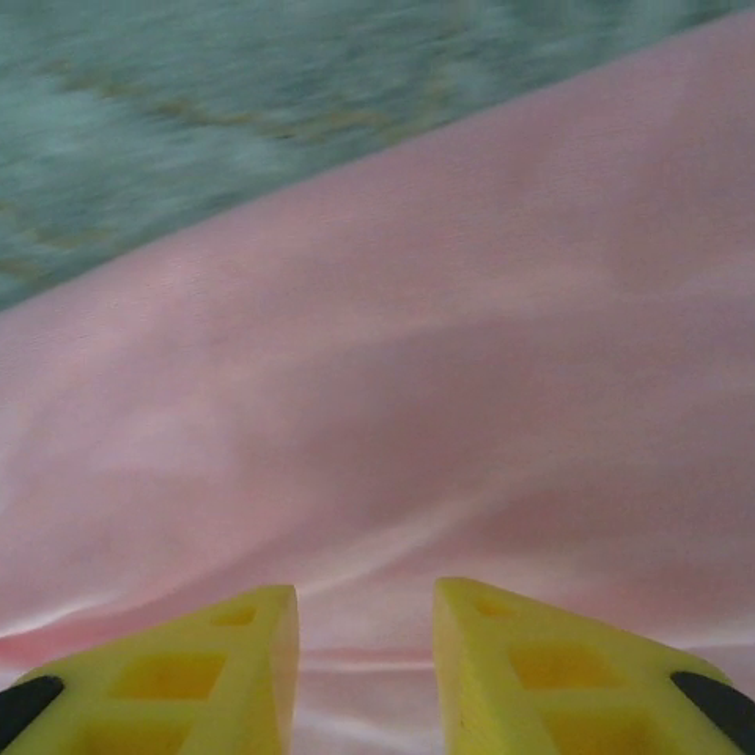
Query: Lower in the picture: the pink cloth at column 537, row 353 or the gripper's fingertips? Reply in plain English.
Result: The gripper's fingertips are lower in the picture.
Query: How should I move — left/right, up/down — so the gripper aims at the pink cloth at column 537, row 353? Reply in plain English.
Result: About 1.1 inches to the right and 1.3 inches up.
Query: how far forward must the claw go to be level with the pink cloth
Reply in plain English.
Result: That'd be 0.9 inches.
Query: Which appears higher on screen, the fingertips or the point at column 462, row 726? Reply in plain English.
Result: The fingertips are higher in the photo.
